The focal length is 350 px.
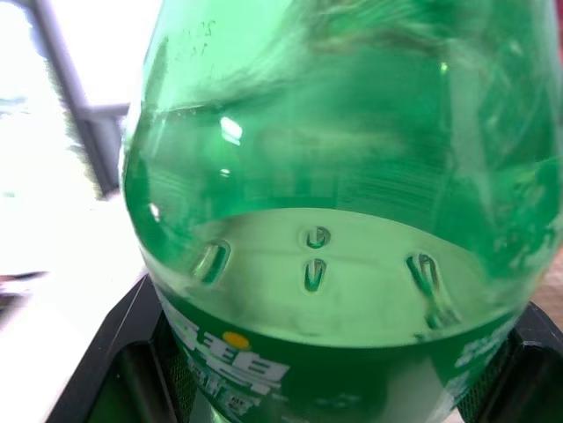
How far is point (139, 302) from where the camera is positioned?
0.235 ft

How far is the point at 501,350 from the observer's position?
0.06 m

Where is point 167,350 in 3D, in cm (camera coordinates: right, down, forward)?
(-2.0, 2.5, 6.2)

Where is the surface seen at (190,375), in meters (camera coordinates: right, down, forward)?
(-0.018, 0.032, 0.067)

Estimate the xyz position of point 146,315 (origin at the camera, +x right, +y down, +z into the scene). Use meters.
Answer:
(-0.026, 0.020, 0.066)

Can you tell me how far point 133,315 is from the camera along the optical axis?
6.8cm

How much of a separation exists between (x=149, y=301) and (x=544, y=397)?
0.07m

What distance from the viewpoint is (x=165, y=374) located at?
63 mm

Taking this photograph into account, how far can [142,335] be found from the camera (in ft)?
0.20

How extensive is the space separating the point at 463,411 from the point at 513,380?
0.052ft

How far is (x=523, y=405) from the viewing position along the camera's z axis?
0.204 feet

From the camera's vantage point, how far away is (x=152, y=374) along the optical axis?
2.42 inches

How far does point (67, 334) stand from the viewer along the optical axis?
32.8cm

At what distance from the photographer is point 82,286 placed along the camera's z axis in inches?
15.27
